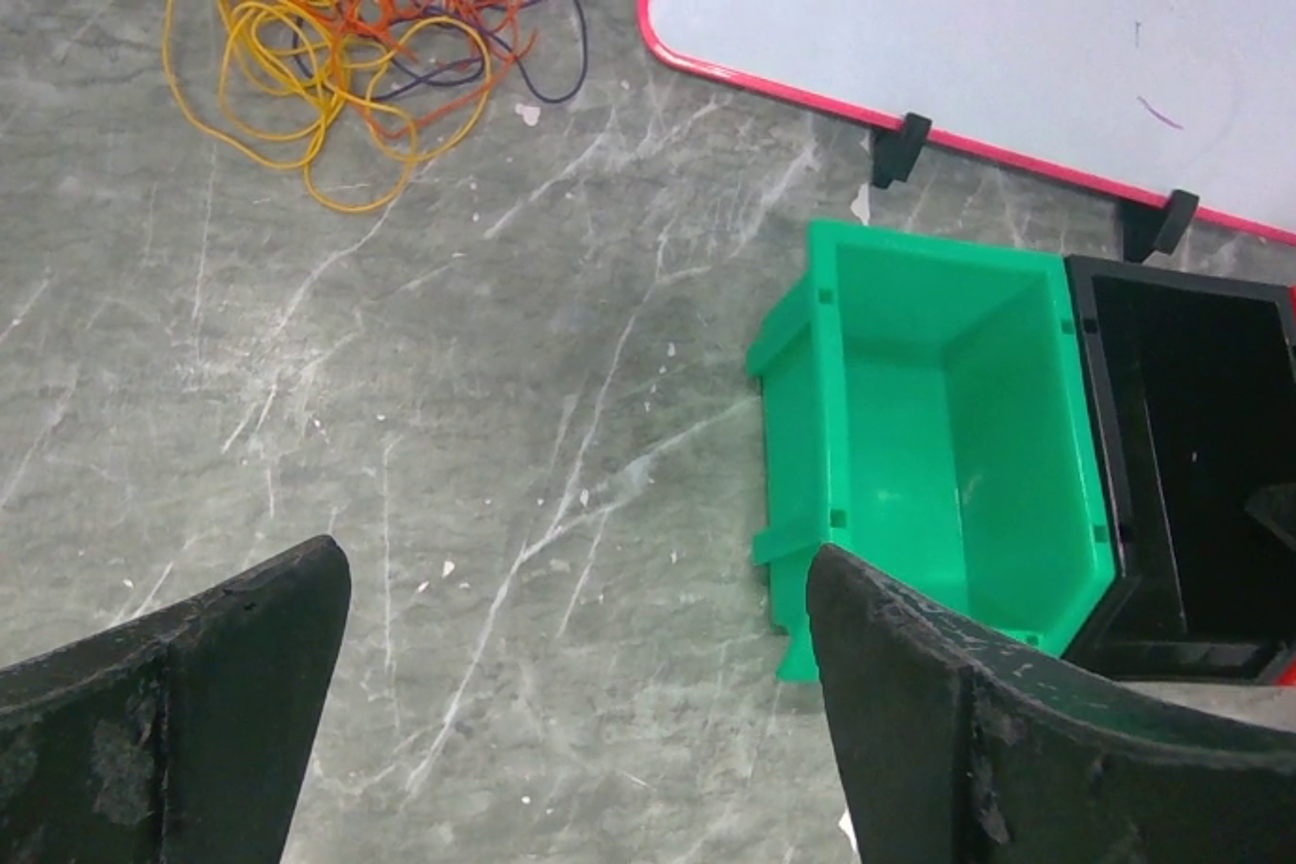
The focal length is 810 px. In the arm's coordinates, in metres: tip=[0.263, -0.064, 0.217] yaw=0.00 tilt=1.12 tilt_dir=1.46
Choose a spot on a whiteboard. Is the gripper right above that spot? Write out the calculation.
Whiteboard: pixel (1216, 98)
Where the gripper would land: (489, 599)
Error right in the picture ≈ 0.339 m
Error up in the picture ≈ 0.247 m
Picture right, in the arm's axes = (cos(yaw), sin(yaw)) = (cos(0.00), sin(0.00)) = (1.000, 0.000)
Picture up, in the arm's axes = (-sin(yaw), cos(yaw)) = (0.000, 1.000)
Move = error right × picture right + error up × picture up = 0.339 × (1.000, 0.000) + 0.247 × (0.000, 1.000) = (0.339, 0.247) m
Goal = tip + move = (0.263, -0.064) + (0.339, 0.247) = (0.602, 0.183) m
Length of the move = √(0.339² + 0.247²) = 0.419 m
Lined up (within 0.02 m)? 0.419 ≥ 0.02, so no
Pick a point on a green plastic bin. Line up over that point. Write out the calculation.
Green plastic bin: pixel (917, 348)
Where the gripper would land: (489, 599)
Error right in the picture ≈ 0.205 m
Error up in the picture ≈ 0.127 m
Picture right, in the arm's axes = (cos(yaw), sin(yaw)) = (cos(0.00), sin(0.00)) = (1.000, 0.000)
Picture up, in the arm's axes = (-sin(yaw), cos(yaw)) = (0.000, 1.000)
Move = error right × picture right + error up × picture up = 0.205 × (1.000, 0.000) + 0.127 × (0.000, 1.000) = (0.205, 0.127) m
Goal = tip + move = (0.263, -0.064) + (0.205, 0.127) = (0.468, 0.063) m
Length of the move = √(0.205² + 0.127²) = 0.241 m
Already lined up (within 0.02 m)? 0.241 ≥ 0.02, so no
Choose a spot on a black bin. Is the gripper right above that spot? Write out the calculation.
Black bin: pixel (1216, 601)
Where the gripper would land: (489, 599)
Error right in the picture ≈ 0.293 m
Error up in the picture ≈ 0.001 m
Picture right, in the arm's axes = (cos(yaw), sin(yaw)) = (cos(0.00), sin(0.00)) = (1.000, 0.000)
Picture up, in the arm's axes = (-sin(yaw), cos(yaw)) = (0.000, 1.000)
Move = error right × picture right + error up × picture up = 0.293 × (1.000, 0.000) + 0.001 × (0.000, 1.000) = (0.293, 0.001) m
Goal = tip + move = (0.263, -0.064) + (0.293, 0.001) = (0.556, -0.063) m
Length of the move = √(0.293² + 0.001²) = 0.293 m
Lined up (within 0.02 m)? 0.293 ≥ 0.02, so no
